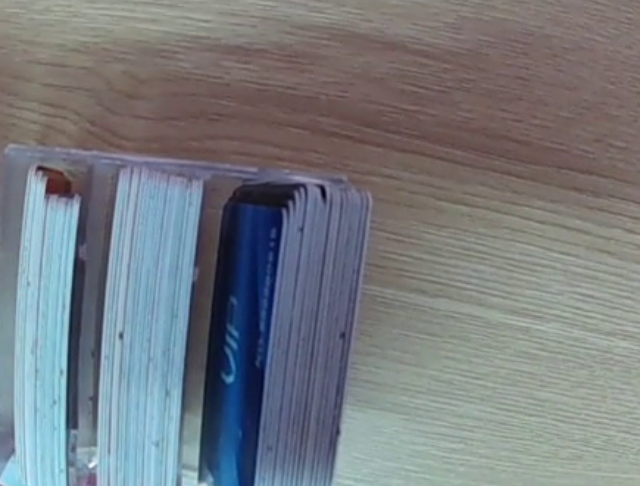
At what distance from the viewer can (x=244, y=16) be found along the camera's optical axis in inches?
7.60

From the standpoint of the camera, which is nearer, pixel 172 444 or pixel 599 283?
pixel 172 444

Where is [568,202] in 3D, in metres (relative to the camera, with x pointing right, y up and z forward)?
(0.079, 0.013, 0.185)

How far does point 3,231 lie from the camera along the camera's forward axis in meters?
0.156

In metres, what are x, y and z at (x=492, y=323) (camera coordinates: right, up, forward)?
(0.054, -0.025, 0.189)

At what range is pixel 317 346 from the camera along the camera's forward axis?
0.115 m

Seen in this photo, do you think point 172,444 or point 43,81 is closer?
point 172,444

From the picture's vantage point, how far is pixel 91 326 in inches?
5.67

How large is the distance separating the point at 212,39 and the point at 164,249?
0.095m

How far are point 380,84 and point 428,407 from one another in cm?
10.3

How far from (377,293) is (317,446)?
82mm

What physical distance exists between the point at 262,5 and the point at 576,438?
0.177 metres

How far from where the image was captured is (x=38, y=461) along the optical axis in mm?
144

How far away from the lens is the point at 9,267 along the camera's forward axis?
155mm

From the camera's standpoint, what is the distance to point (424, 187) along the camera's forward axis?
189 mm

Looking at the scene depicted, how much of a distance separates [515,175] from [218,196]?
10.0 centimetres

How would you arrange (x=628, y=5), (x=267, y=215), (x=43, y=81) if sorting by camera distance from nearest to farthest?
1. (x=267, y=215)
2. (x=628, y=5)
3. (x=43, y=81)

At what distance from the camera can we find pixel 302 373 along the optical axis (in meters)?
0.115

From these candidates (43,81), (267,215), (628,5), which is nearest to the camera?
(267,215)

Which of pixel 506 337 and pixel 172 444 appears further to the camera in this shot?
pixel 506 337

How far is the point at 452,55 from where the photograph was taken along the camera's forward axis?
18.7 centimetres

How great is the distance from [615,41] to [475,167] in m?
0.067

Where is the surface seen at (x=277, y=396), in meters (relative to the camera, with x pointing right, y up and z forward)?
(-0.008, -0.029, 0.115)
